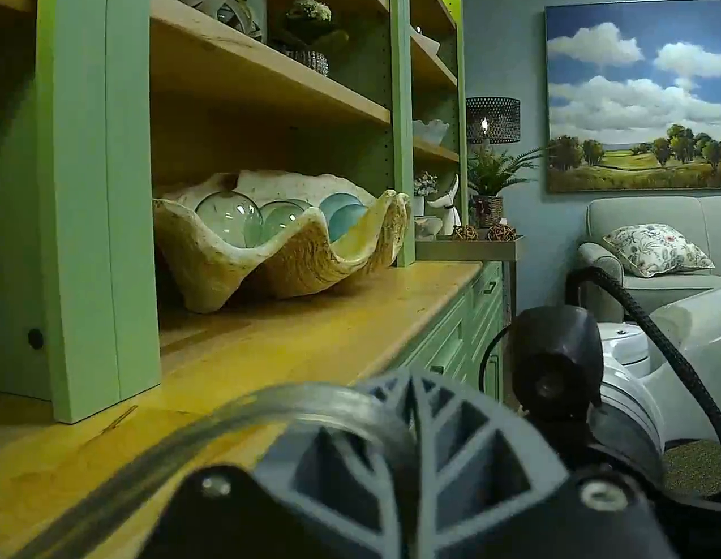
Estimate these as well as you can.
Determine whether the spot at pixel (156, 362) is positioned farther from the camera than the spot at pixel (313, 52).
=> no
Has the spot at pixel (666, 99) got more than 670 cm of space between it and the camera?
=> no
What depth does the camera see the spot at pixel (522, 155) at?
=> approximately 342 cm
